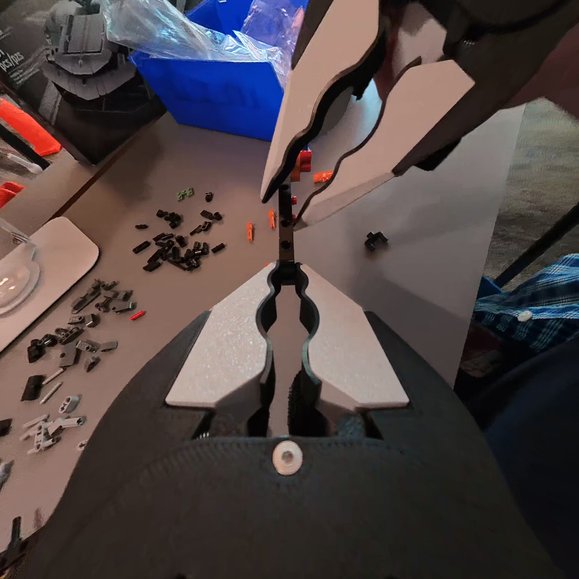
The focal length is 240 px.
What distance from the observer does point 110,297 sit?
0.935ft

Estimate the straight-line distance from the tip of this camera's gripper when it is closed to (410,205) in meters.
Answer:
0.185

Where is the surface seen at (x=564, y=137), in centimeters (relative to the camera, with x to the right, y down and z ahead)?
(131.5, -72.6, 115.9)

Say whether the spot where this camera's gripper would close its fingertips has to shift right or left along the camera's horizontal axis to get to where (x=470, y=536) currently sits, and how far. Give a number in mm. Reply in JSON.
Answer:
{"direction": "right", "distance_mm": 29}

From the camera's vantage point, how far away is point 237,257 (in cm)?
28.0

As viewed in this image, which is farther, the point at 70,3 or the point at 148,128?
the point at 148,128

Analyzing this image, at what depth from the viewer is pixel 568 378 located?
0.508ft

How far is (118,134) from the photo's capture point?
45.8 centimetres

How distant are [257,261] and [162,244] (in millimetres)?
135

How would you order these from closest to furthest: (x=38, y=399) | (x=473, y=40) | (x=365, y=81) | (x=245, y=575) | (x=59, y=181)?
1. (x=245, y=575)
2. (x=473, y=40)
3. (x=365, y=81)
4. (x=38, y=399)
5. (x=59, y=181)

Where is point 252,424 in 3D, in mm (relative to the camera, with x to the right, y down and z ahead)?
(-30, 109, 196)

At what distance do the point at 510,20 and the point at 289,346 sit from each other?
0.213 metres

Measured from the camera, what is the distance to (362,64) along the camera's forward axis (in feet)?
0.353

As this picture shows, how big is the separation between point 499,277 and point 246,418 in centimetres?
89.5

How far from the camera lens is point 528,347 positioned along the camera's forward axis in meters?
0.247

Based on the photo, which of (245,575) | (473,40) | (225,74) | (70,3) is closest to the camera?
(245,575)

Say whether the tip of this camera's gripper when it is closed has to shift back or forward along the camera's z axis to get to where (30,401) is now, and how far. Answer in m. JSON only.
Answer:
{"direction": "forward", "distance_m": 0.101}

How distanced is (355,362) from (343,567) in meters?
0.044

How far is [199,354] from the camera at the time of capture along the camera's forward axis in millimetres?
77

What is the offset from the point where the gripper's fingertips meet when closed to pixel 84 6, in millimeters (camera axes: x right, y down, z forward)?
(-301, -399, 204)

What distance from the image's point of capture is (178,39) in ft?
0.953

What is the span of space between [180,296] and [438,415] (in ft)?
0.872

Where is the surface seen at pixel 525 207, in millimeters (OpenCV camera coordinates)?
(1012, -350, 1043)

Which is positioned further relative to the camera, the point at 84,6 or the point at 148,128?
the point at 148,128

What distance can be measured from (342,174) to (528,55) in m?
0.074

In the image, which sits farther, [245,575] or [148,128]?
[148,128]

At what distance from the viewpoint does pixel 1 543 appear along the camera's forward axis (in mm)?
198
